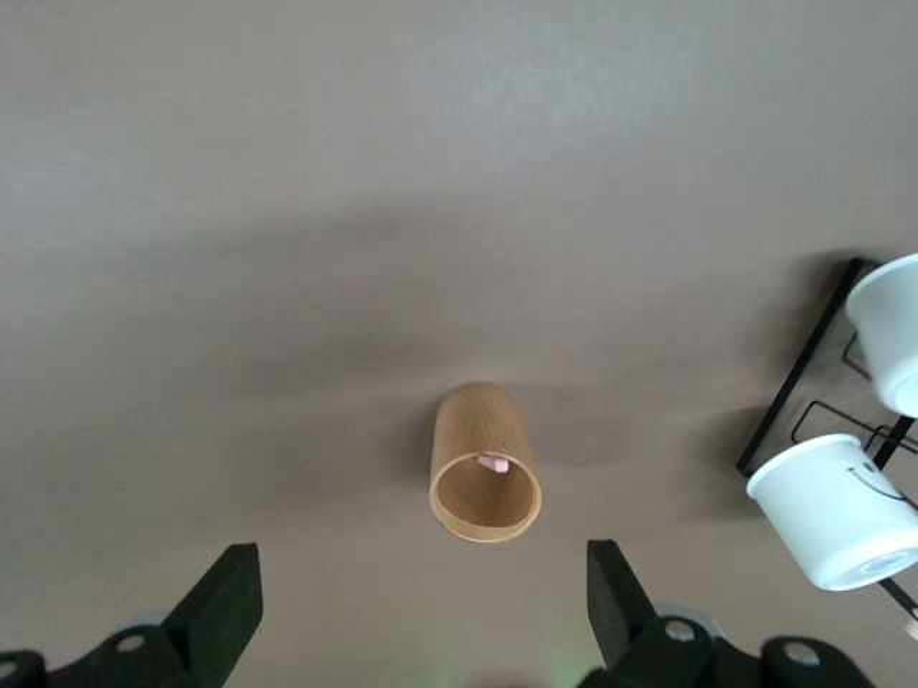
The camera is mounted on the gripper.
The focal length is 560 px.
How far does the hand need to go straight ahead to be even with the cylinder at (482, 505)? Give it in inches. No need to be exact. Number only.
11
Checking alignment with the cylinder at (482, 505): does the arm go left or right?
right
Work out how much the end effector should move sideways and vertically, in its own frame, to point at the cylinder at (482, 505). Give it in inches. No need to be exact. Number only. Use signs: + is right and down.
[1, 4]
